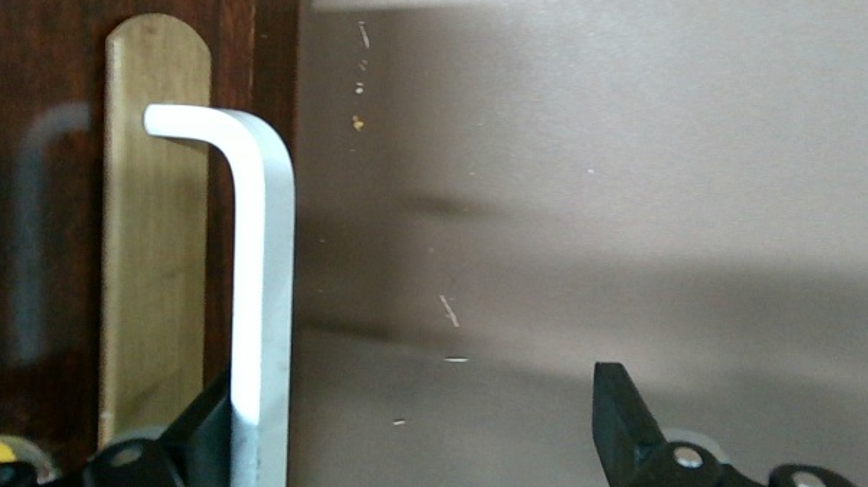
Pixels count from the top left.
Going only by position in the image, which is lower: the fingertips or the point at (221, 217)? the fingertips
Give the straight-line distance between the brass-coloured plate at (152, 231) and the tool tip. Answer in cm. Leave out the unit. 8.6
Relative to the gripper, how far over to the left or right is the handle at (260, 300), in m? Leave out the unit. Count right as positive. -0.036
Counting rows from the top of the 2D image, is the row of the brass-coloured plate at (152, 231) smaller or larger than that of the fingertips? smaller
